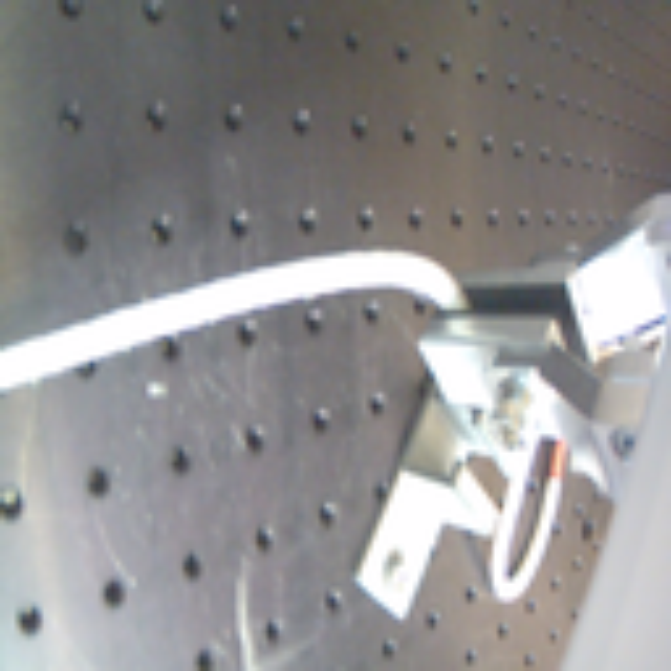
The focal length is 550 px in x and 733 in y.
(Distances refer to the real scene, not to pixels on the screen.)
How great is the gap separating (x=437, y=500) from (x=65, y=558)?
128 mm

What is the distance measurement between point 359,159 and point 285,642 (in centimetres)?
12.5

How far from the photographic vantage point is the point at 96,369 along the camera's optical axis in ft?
0.445

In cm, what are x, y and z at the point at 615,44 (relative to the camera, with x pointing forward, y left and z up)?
(32.5, -19.4, 14.8)

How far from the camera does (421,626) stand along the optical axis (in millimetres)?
209

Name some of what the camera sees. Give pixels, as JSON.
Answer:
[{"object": "cable", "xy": [238, 311]}]

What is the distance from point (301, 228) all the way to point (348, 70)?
0.153 ft

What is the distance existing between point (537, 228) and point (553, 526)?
118mm

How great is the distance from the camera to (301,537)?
174mm

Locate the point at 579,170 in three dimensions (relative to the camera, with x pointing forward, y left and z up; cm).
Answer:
(28.4, -14.0, 6.9)

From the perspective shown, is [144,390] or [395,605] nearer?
[144,390]

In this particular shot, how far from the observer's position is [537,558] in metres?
0.254

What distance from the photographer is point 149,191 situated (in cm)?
14.3

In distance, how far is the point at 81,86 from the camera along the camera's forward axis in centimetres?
13.1

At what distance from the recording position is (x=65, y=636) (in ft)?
0.422

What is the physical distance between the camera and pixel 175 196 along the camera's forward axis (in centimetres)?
14.8

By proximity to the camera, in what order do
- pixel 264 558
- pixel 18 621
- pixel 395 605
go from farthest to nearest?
pixel 395 605 > pixel 264 558 > pixel 18 621

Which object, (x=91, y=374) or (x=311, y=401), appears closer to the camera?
(x=91, y=374)
